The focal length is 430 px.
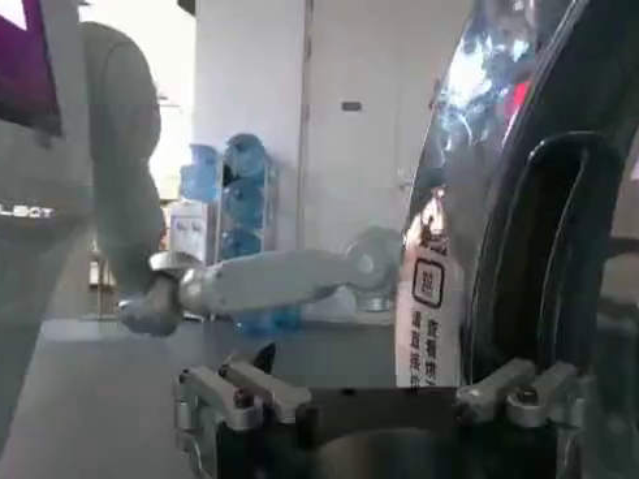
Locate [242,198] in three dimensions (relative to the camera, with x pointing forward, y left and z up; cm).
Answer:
(290.4, 50.1, 26.9)

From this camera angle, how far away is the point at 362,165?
313.2 centimetres

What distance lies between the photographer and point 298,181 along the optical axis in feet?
10.479

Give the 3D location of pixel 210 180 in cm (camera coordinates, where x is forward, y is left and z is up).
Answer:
(297.0, 72.8, 39.6)

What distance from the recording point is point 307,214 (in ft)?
10.440

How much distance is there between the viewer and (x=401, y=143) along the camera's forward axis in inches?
121.67

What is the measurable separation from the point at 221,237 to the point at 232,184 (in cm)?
35.9

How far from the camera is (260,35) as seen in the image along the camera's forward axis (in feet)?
10.644

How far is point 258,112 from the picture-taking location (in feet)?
10.657

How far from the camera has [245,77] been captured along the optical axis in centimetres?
326.4

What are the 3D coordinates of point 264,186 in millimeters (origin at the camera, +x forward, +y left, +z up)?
(2975, 365, 355)

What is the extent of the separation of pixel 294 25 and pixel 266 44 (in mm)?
254

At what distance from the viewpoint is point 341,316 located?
10.271 feet

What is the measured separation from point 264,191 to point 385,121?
3.318 ft

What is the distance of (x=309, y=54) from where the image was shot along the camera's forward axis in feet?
10.507
